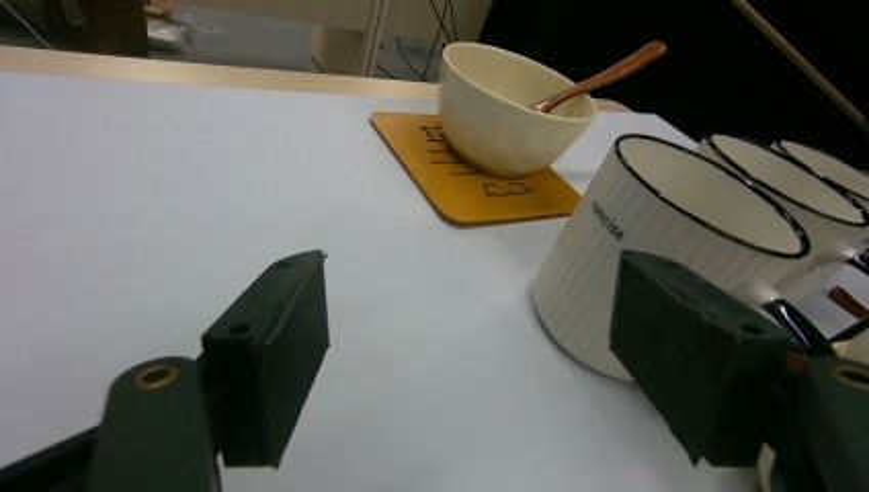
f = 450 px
Towing the mug at (669,206) and the spoon at (652,50) away from the lens together, is the spoon at (652,50) the trailing one? no
If a fog effect that thickens with distance were added to this image, which of the spoon at (652,50) or the mug at (669,206) would look more washed out? the spoon
Calling sorted(objects, key=lambda o: o.y) on pixel coordinates with y pointing down, which is last, the mug at (669,206) or the spoon at (652,50)? the mug
With columns numbered from the right edge, is the column shift that would bring the spoon at (652,50) to the centre negative or positive? positive
